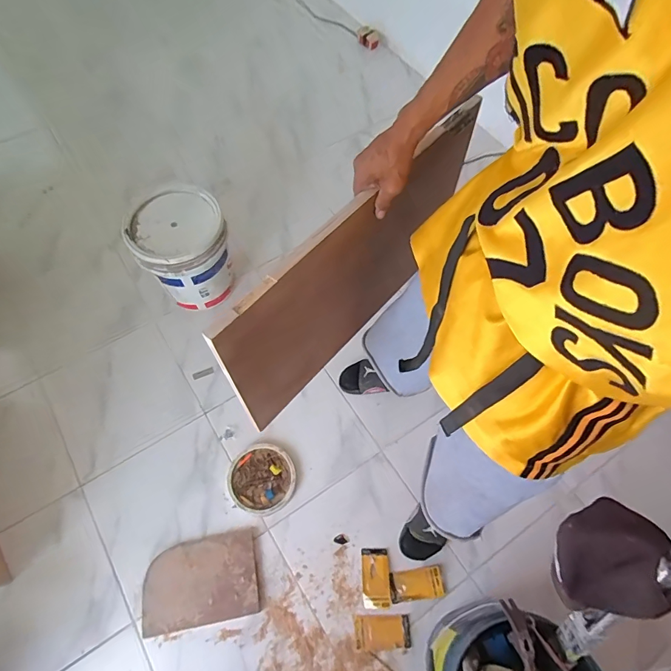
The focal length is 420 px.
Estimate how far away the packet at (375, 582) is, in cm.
106.4
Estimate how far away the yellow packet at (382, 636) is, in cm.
101.9
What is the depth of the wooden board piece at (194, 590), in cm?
107.7
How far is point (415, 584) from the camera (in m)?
1.048
